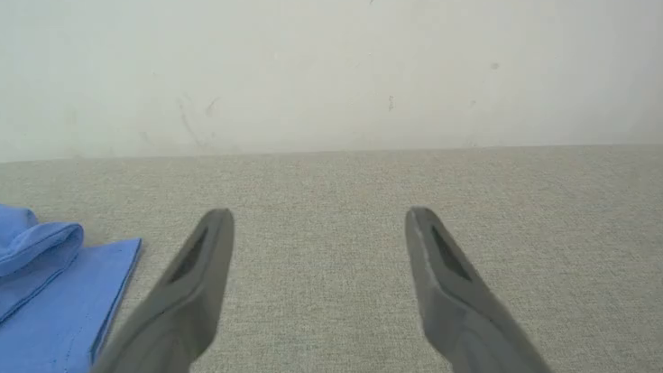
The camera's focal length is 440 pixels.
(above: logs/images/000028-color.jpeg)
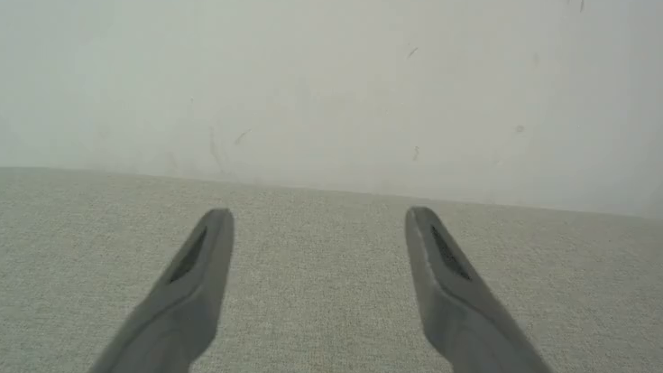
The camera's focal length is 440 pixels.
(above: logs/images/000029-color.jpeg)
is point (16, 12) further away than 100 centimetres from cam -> no
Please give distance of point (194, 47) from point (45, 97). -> 20.8 centimetres
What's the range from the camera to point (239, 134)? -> 56.5 centimetres
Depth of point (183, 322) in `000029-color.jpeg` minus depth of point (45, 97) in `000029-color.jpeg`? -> -46.7 centimetres
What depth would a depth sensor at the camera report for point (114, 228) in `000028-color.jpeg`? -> 33.3 centimetres
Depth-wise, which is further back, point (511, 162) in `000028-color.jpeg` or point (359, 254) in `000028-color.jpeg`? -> point (511, 162) in `000028-color.jpeg`
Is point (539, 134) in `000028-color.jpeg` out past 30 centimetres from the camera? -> yes
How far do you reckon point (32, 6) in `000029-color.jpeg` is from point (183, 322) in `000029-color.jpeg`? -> 56.5 centimetres
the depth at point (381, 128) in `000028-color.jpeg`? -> 58.1 centimetres
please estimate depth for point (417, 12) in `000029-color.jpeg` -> 48.2 centimetres
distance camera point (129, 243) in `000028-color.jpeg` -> 30.8 centimetres
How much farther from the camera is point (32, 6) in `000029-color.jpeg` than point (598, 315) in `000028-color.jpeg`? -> 23.1 centimetres
